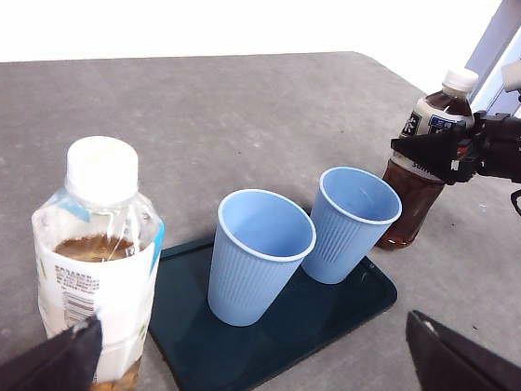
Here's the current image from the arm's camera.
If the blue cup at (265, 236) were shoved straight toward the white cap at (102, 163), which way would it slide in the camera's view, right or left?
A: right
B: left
B
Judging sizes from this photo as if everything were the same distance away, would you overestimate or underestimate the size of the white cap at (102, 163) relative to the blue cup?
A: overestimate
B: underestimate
A
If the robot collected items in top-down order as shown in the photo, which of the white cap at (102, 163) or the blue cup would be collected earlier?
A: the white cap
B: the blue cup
A
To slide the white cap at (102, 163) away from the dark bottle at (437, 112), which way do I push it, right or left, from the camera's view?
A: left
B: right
A
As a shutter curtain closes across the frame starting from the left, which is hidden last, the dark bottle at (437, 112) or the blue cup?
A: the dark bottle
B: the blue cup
A
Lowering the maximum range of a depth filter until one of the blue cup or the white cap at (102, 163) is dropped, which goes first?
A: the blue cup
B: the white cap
A
